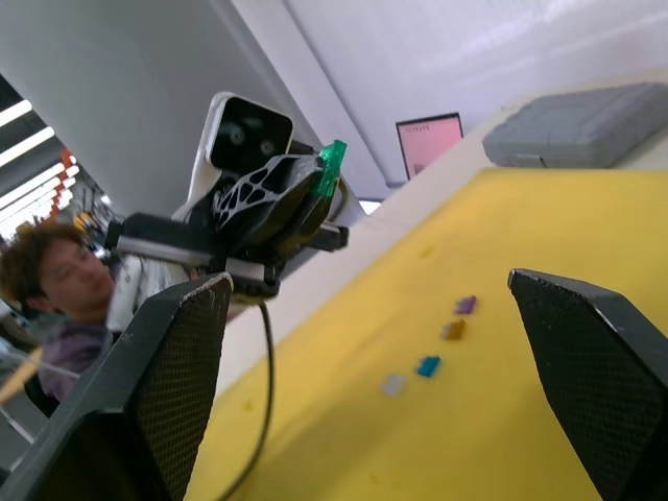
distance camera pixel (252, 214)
I'd say 16.7 cm.
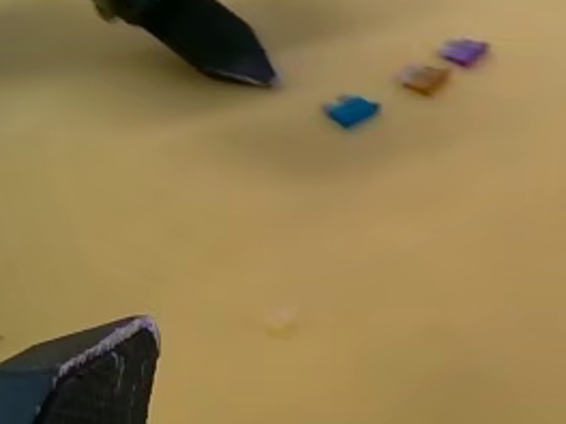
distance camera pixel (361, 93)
I'd say 35.4 cm.
